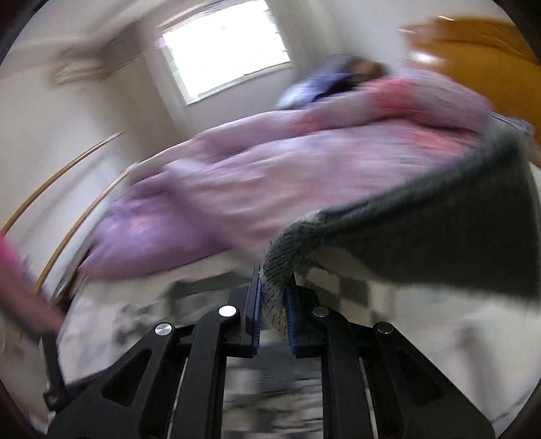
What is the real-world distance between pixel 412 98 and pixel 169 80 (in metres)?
2.961

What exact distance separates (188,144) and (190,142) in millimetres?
16

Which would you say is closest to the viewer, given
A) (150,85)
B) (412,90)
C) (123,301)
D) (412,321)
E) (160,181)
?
(412,321)

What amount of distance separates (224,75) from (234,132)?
222.8cm

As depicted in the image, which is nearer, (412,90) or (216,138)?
(412,90)

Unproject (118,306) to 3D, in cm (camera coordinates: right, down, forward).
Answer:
(-51.1, 29.0, 51.9)

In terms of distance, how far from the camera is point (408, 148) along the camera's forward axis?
0.391 meters

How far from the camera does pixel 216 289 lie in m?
0.467

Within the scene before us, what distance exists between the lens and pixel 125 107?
2.217 metres

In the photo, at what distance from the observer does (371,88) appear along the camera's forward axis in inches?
18.03

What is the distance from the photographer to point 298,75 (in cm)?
218.7

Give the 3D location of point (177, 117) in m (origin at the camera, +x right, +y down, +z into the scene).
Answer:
(-1.292, -1.450, 2.446)

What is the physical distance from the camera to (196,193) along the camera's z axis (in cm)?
59.7

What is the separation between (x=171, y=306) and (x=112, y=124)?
3015 millimetres

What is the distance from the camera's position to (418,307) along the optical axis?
0.800 feet

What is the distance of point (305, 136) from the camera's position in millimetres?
591

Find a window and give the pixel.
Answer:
(223,47)

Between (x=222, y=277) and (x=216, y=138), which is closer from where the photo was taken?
(x=222, y=277)

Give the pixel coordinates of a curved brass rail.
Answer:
(61, 172)
